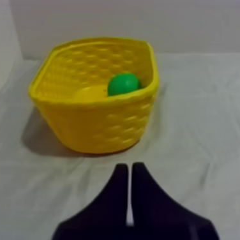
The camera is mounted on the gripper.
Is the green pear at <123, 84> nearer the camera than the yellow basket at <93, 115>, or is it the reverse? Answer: the yellow basket
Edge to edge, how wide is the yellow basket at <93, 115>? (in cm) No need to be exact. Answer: 18 centimetres
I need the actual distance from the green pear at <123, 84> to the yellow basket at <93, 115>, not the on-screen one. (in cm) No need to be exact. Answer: 14 centimetres
